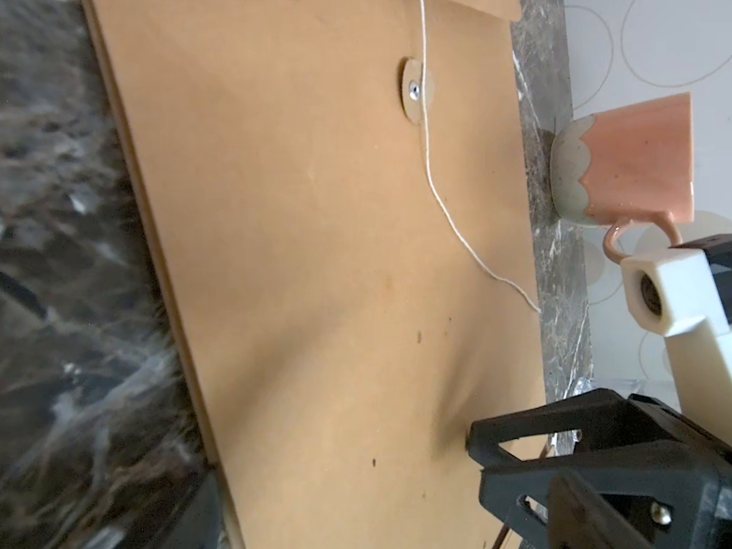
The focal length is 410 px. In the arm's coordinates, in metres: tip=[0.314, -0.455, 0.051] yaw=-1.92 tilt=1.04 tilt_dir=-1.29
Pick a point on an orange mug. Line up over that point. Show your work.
Orange mug: at (621, 153)
Going straight down, the gripper lands at: (283, 459)
Gap right in the image ≈ 0.268 m
Gap up in the image ≈ 0.138 m
Image right, in the arm's axes = (cos(yaw), sin(yaw)) = (cos(-1.92), sin(-1.92)) = (-0.342, -0.940)
Image up, in the arm's axes = (-sin(yaw), cos(yaw)) = (0.940, -0.342)
Move = gap right × image right + gap up × image up = 0.268 × (-0.342, -0.940) + 0.138 × (0.940, -0.342) = (0.038, -0.299) m
New position = tip + move = (0.314, -0.455) + (0.038, -0.299) = (0.352, -0.754) m
Length of the move = √(0.038² + (-0.299)²) = 0.301 m
Lined up before the move (within 0.02 m)? 0.301 ≥ 0.02, so no
